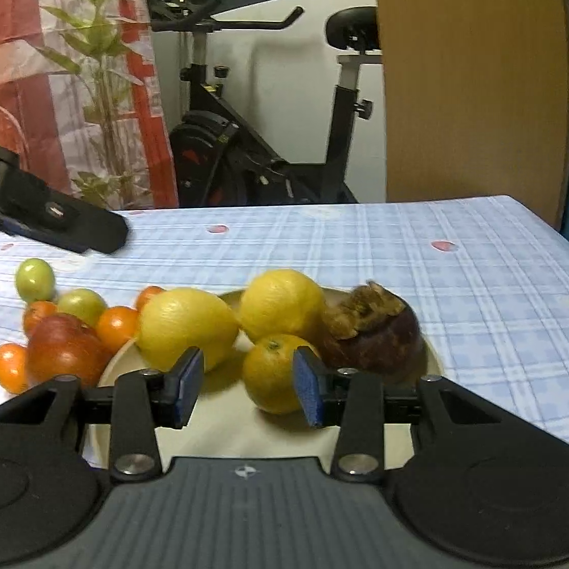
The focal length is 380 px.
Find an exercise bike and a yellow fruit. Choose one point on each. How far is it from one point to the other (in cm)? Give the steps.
Exercise bike: at (224, 162), depth ≈ 125.4 cm
Yellow fruit: at (178, 319), depth ≈ 21.5 cm
Difference in the image plane ≈ 36.3 cm
Depth difference = 125.4 − 21.5 = 103.9 cm
Straight-line distance = √(difference in the image plane² + depth difference²) = √(36.3² + 103.9²) = 110.1 cm
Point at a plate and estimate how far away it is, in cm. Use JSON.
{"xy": [227, 427], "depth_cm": 19.4}
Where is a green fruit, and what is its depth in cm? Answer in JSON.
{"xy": [34, 275], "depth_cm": 33.1}
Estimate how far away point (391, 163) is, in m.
0.578
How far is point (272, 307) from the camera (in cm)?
21.4
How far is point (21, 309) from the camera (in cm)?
34.2
